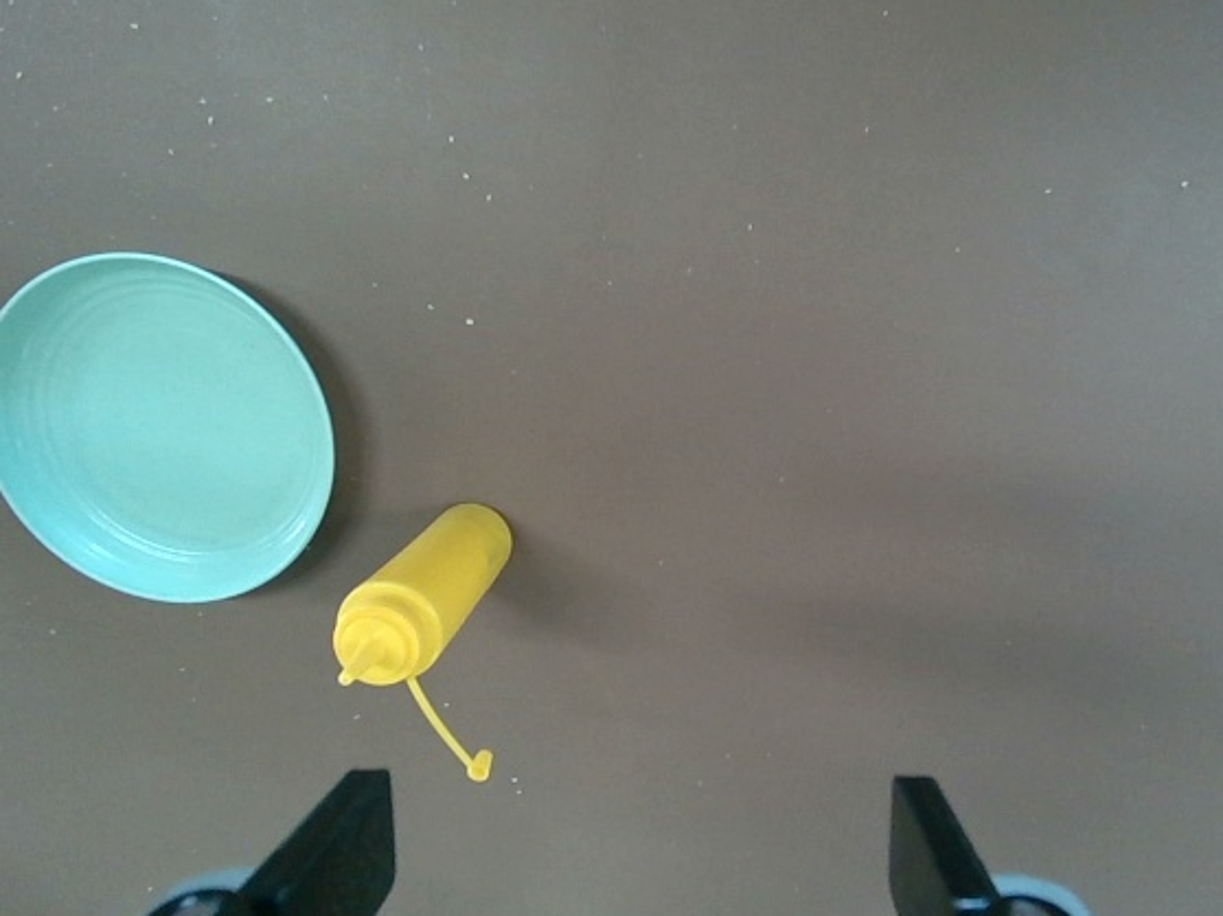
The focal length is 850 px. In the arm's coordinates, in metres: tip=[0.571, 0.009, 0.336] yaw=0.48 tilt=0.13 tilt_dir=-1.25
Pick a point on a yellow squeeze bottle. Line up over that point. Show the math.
Yellow squeeze bottle: pixel (397, 619)
Where the gripper would land: (693, 451)
Offset right in the image ≈ -0.125 m
Offset up in the image ≈ -0.043 m
Image right, in the arm's axes = (cos(yaw), sin(yaw)) = (cos(0.48), sin(0.48)) = (0.887, 0.462)
Image up, in the arm's axes = (-sin(yaw), cos(yaw)) = (-0.462, 0.887)
Move = offset right × image right + offset up × image up = -0.125 × (0.887, 0.462) + (-0.043) × (-0.462, 0.887) = (-0.091, -0.096) m
Goal = tip + move = (0.571, 0.009) + (-0.091, -0.096) = (0.480, -0.087) m
Length of the move = √((-0.091)² + (-0.096)²) = 0.132 m
Lined up before the move (within 0.02 m)? 0.132 ≥ 0.02, so no
